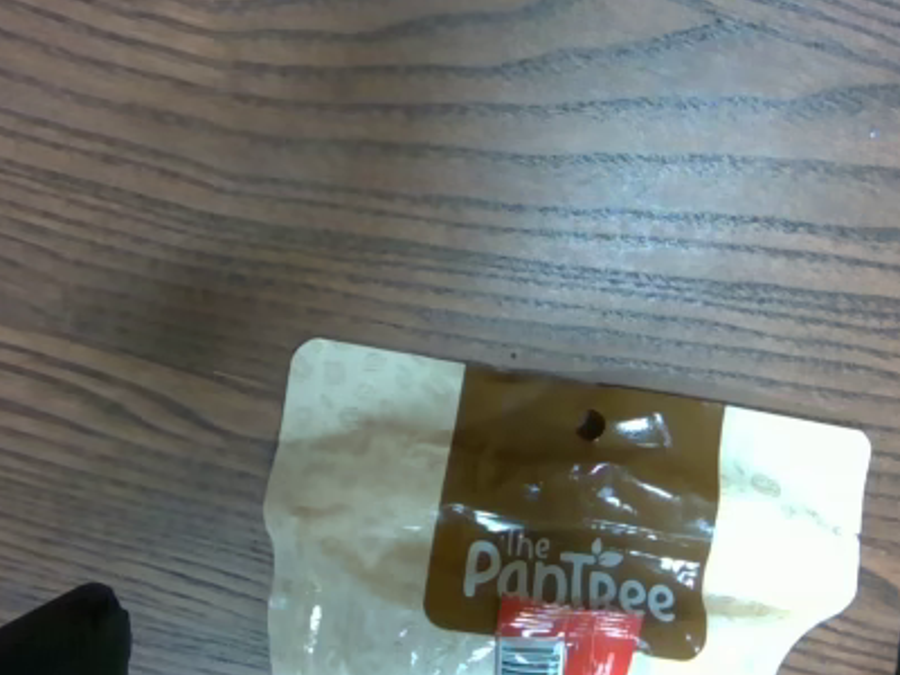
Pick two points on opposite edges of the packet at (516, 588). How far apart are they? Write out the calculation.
Actual size ≈ 13.9 cm
Edges: (272, 550), (801, 633)
Size in the image = √((801 - 272)² + (633 - 550)²) = 535 px
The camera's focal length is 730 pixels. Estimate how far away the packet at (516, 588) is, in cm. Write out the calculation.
Depth = focal length × actual size / size in the image = 730 × 13.9 / 535 = 19.0 cm
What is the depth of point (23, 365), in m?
0.183
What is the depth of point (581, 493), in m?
0.182
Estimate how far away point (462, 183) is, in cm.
18.1
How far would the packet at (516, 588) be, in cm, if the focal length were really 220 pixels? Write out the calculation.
Depth = focal length × actual size / size in the image = 220 × 13.9 / 535 = 5.7 cm
